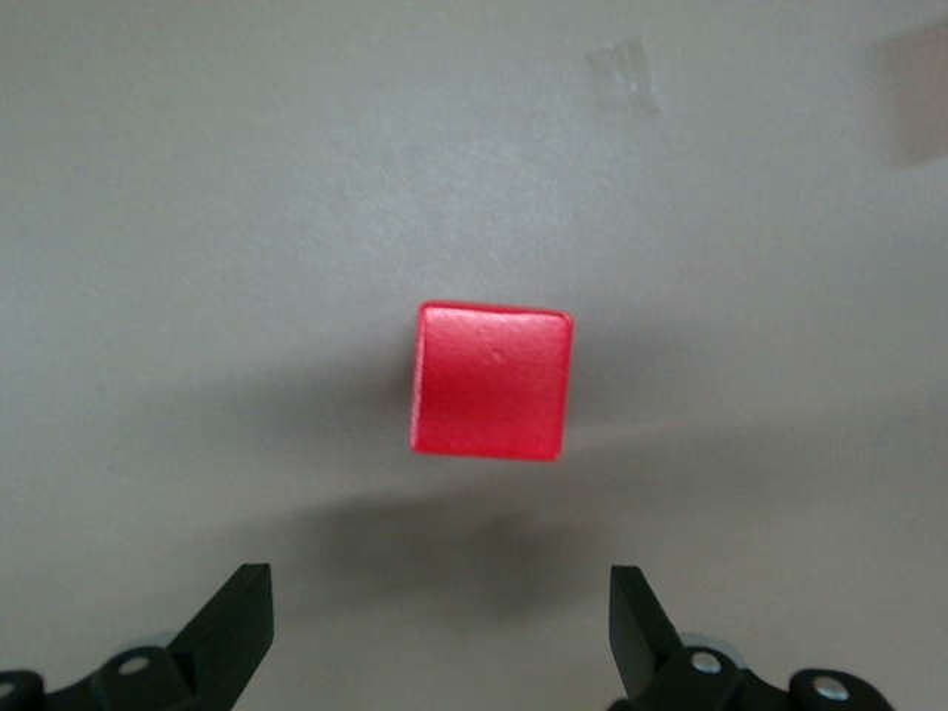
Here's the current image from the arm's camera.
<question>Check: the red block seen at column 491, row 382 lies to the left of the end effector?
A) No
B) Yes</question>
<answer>A</answer>
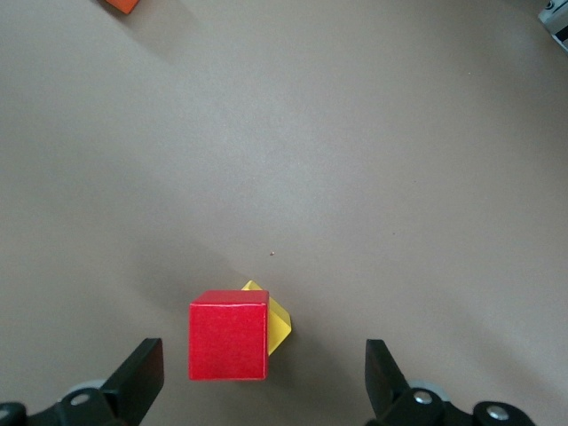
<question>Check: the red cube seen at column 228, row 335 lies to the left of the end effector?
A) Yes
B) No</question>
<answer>A</answer>
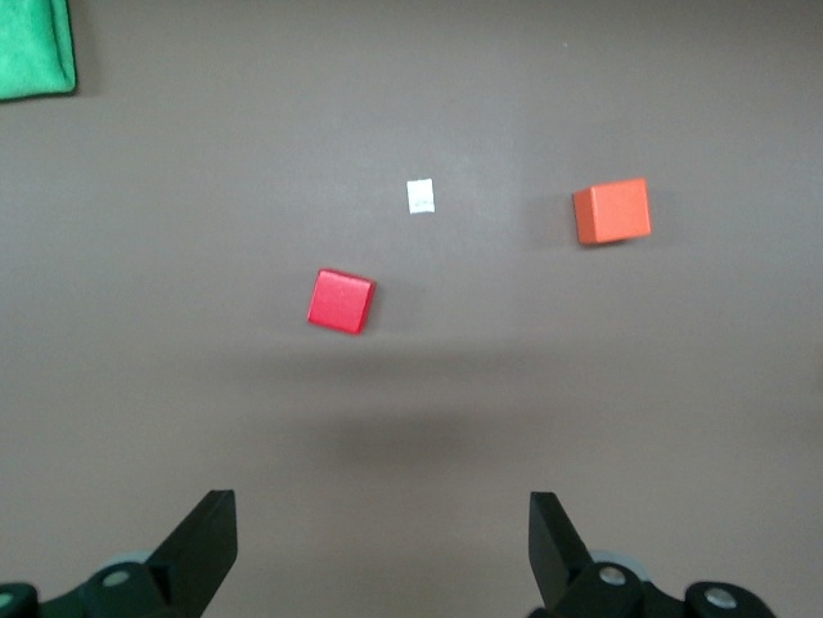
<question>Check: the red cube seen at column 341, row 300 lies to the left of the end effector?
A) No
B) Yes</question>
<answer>B</answer>
